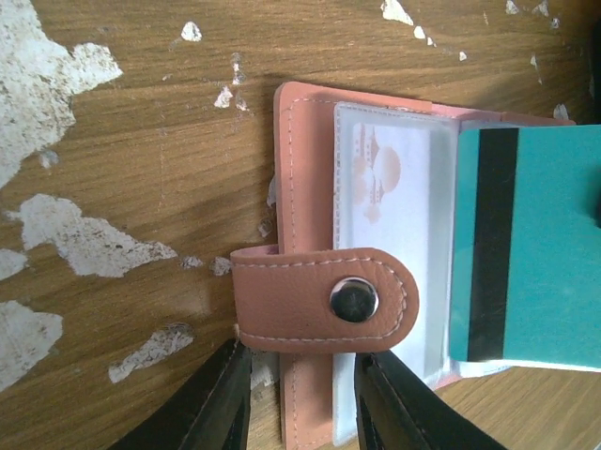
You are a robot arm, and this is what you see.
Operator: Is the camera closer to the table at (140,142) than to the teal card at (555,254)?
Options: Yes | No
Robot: Yes
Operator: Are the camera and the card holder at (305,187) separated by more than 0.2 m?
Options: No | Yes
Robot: No
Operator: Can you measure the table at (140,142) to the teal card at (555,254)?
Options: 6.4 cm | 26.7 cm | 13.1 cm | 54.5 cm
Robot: 13.1 cm
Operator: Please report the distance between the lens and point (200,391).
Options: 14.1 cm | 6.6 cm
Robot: 6.6 cm
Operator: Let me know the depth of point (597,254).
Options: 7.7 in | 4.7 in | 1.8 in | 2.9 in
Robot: 4.7 in
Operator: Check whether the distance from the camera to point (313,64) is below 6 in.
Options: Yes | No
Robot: Yes
